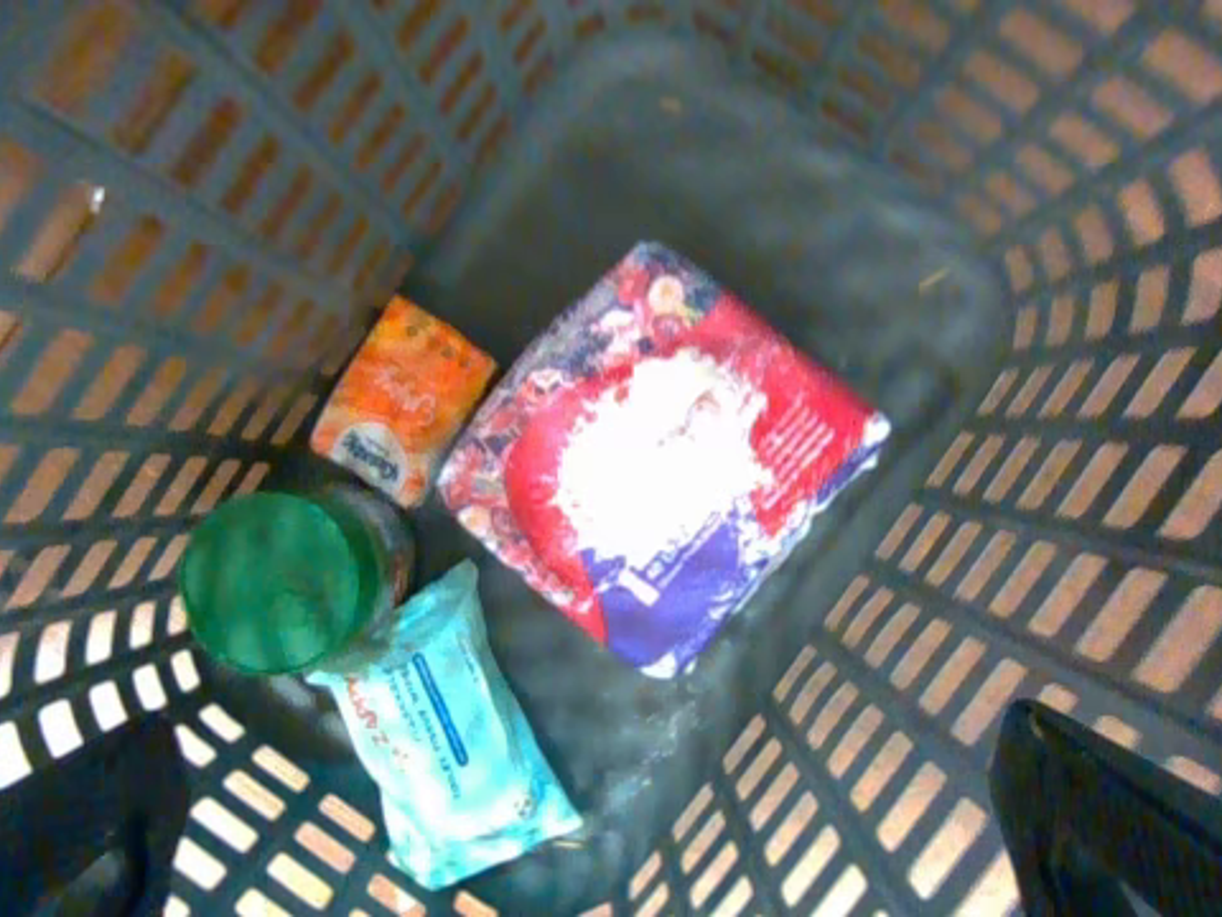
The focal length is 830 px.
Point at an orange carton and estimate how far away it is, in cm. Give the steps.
Position in the image: (408, 390)
Endpoints: (359, 476), (448, 327)
Span in the image = sqrt((448 - 359)^2 + (476 - 327)^2) = 174 px
Physical span ≈ 7.3 cm
Distance from the camera = focal length * physical span / span in the image = 830 * 7.3 / 174 = 34.8 cm
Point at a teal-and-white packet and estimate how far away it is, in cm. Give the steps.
Position in the image: (477, 803)
Endpoints: (395, 630), (500, 862)
Span in the image = sqrt((500 - 395)^2 + (862 - 630)^2) = 255 px
Physical span ≈ 10.9 cm
Distance from the camera = focal length * physical span / span in the image = 830 * 10.9 / 255 = 35.5 cm
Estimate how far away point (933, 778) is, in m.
0.227
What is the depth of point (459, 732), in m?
0.334
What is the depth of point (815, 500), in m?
0.314
